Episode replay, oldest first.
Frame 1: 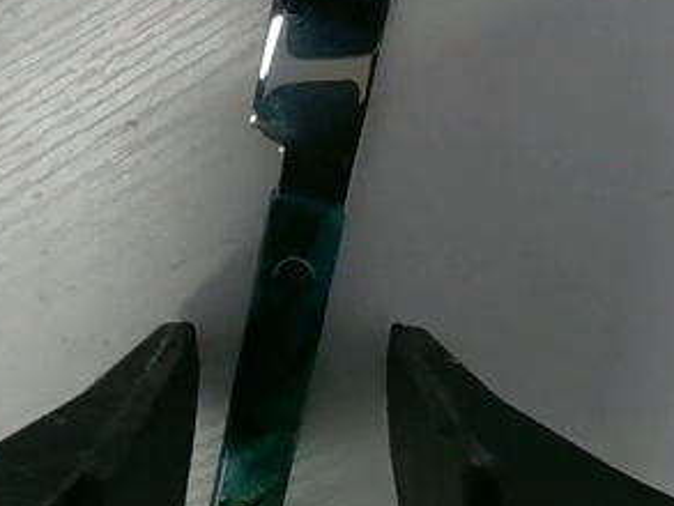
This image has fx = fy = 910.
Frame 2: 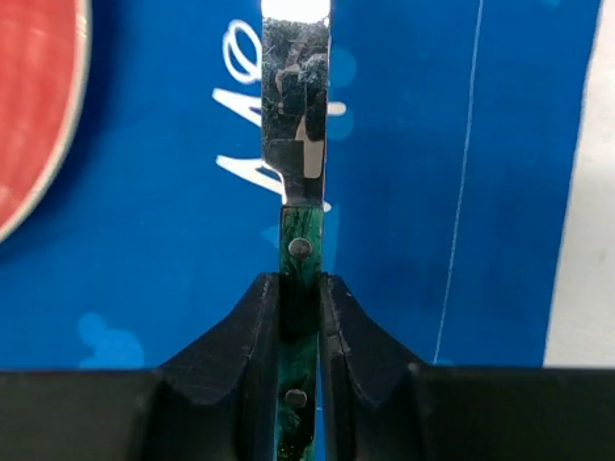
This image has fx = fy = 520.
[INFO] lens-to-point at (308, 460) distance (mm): 157
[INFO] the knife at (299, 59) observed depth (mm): 130
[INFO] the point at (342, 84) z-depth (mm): 202
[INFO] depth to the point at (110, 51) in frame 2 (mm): 207
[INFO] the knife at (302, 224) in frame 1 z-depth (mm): 140
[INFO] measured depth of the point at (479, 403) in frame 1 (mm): 107
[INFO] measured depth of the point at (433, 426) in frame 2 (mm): 33
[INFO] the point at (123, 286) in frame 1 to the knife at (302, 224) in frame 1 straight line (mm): 32
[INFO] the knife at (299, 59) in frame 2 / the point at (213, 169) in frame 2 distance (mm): 92
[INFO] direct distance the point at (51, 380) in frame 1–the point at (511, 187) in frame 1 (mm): 82
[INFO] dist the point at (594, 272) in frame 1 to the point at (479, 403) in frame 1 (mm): 48
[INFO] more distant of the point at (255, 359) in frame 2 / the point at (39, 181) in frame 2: point at (39, 181) in frame 2
